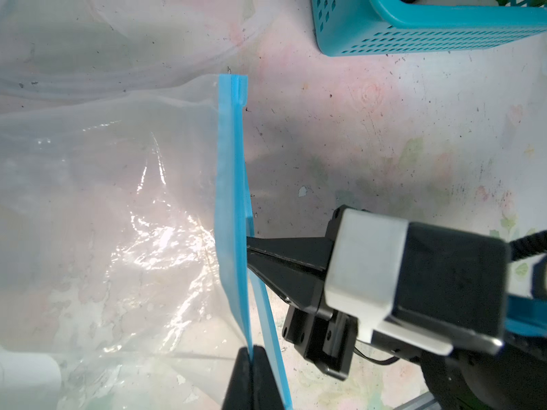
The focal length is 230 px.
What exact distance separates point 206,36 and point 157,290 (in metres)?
0.231

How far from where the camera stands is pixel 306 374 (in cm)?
27.2

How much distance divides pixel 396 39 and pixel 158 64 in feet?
0.745

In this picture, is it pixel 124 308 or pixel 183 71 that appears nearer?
pixel 124 308

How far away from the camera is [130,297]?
19.6 centimetres

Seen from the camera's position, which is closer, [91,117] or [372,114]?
[91,117]

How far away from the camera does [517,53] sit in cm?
40.5

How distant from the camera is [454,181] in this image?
0.361 metres

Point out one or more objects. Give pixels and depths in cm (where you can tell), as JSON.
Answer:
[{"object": "zip-top bag", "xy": [90, 213], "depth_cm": 18.4}, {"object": "teal perforated basket", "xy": [428, 43], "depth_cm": 28.1}, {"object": "zipper", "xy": [230, 178]}]

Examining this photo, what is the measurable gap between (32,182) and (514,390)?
12.39 inches

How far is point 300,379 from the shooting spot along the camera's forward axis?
0.881 feet

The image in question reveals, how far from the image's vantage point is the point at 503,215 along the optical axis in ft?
1.339

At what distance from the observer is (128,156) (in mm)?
195

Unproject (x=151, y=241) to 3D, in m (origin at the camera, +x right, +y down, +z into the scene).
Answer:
(-0.115, 0.032, 0.203)

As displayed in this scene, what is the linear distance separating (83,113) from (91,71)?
0.109 feet

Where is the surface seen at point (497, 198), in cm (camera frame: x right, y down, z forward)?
(34.8, -0.7, 40.0)

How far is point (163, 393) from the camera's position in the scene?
0.207 meters
